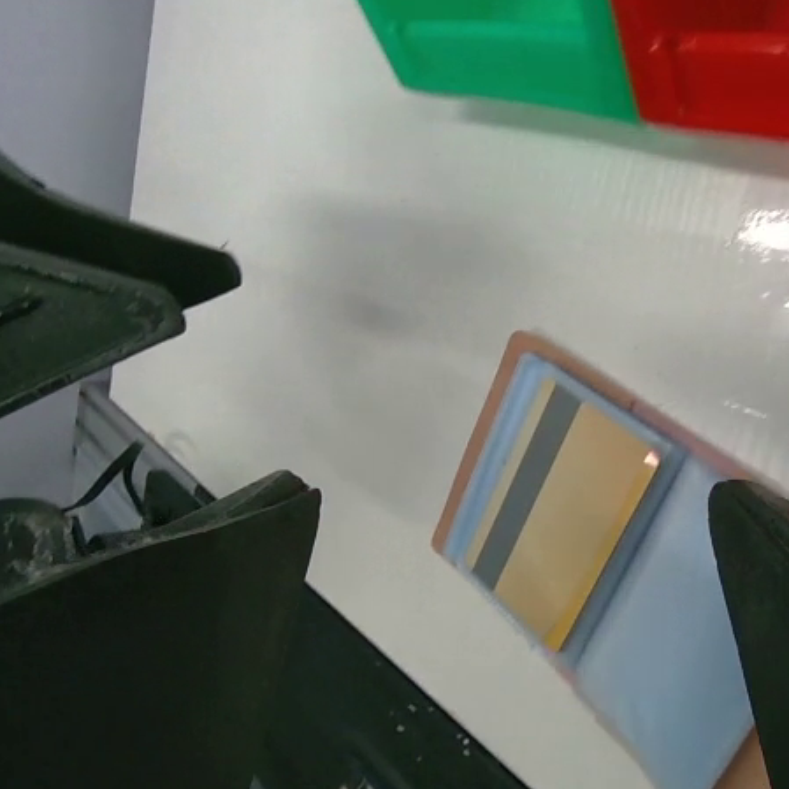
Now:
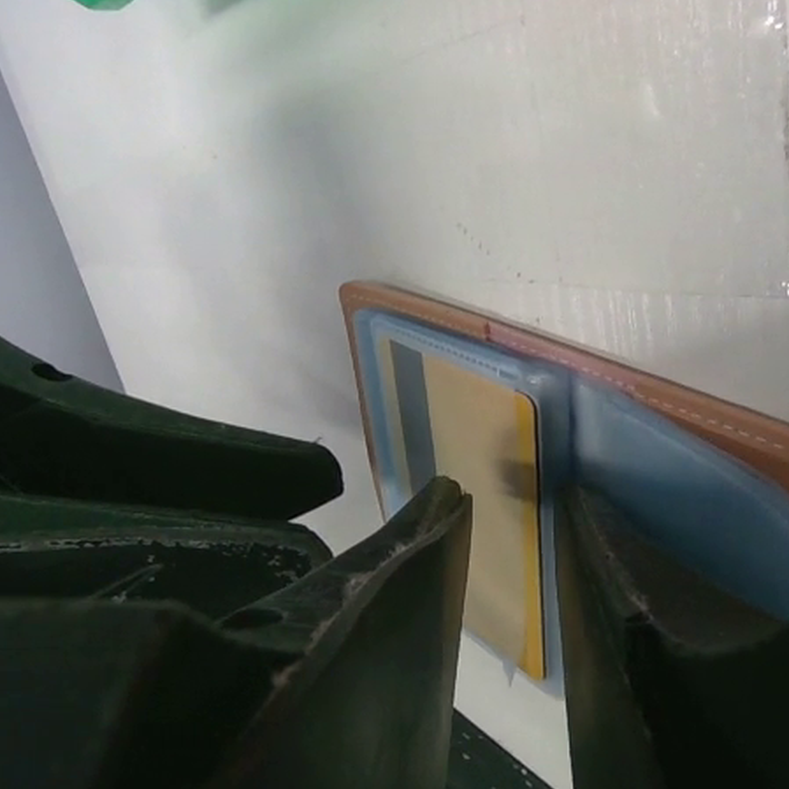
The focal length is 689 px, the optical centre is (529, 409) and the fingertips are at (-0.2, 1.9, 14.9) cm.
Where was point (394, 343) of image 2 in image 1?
[559, 386]
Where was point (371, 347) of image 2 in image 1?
[529, 382]
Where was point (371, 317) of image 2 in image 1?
[539, 361]
